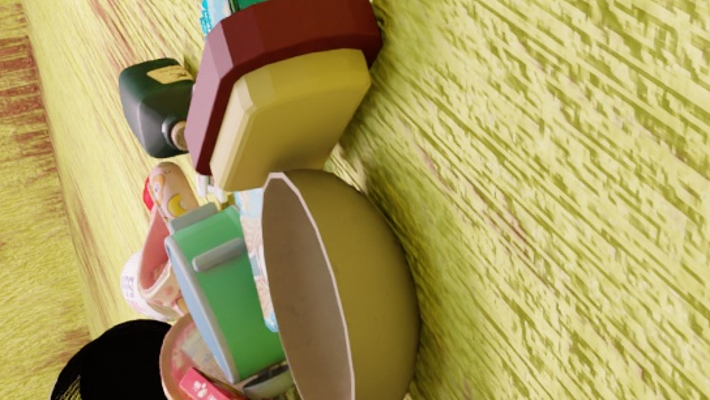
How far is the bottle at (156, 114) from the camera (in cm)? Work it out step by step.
Edges: (156, 59), (156, 158)
True size ~ 8.5 cm
Apparent size = 158 - 59 = 99 px
Focal length ~ 1200 px
Distance = focal length * true size / apparent size = 1200 * 8.5 / 99 = 103.0 cm
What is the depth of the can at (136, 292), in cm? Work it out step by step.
Edges: (123, 265), (173, 321)
True size ~ 7.9 cm
Apparent size = sqrt((173 - 123)**2 + (321 - 265)**2) = 75 px
Distance = focal length * true size / apparent size = 1200 * 7.9 / 75 = 126.4 cm
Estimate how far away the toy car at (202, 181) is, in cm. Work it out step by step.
Edges: (183, 133), (232, 201)
True size ~ 6.3 cm
Apparent size = sqrt((232 - 183)**2 + (201 - 133)**2) = 84 px
Distance = focal length * true size / apparent size = 1200 * 6.3 / 84 = 90.0 cm
